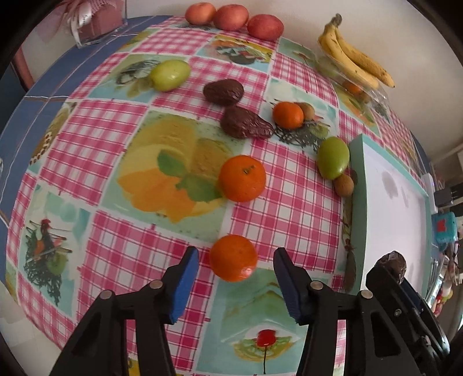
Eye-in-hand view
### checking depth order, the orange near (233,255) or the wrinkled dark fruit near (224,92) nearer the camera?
The orange

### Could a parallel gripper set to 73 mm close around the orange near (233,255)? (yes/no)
Yes

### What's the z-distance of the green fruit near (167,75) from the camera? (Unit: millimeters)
146 mm

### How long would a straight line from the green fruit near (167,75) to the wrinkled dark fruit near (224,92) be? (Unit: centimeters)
6.7 cm

